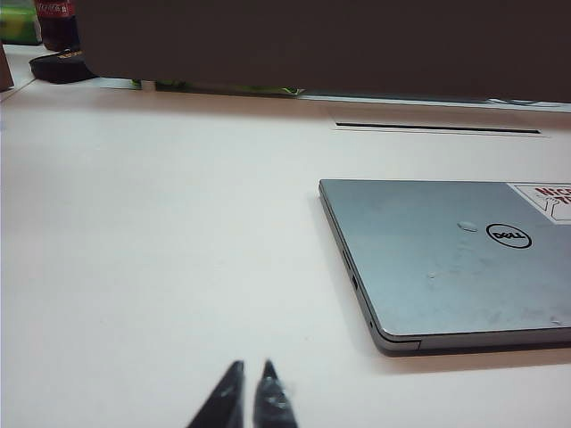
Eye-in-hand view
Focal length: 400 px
Of the surface at (201, 298) and the surface at (194, 36), the one sitting further away is the surface at (194, 36).
Of the surface at (345, 324) and the surface at (235, 111), the one sitting further away is the surface at (235, 111).
In camera coordinates, the surface at (351, 302) has a depth of 32.4 centimetres.
The image puts the surface at (511, 245) at a depth of 37.7 centimetres.
The surface at (252, 280) appears at a camera distance of 33.6 centimetres.
